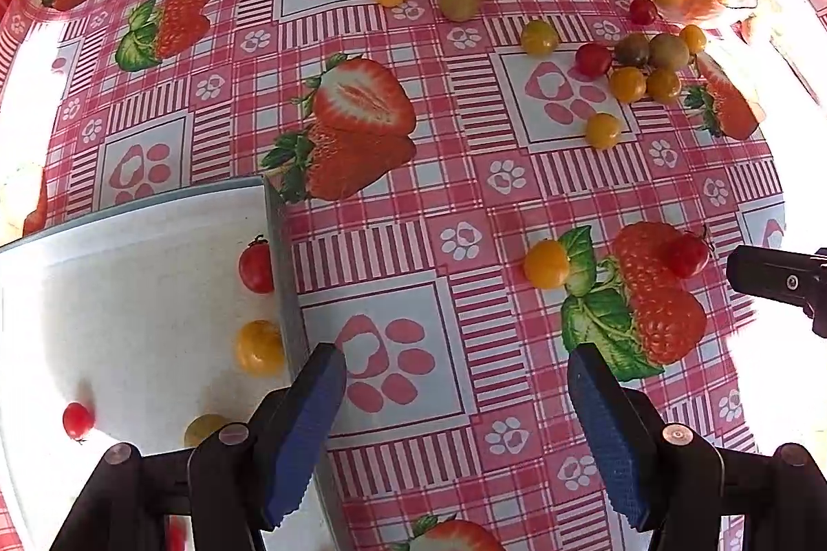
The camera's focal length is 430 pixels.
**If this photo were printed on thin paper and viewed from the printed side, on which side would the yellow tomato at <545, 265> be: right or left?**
right

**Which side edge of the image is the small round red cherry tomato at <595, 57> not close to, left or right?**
left

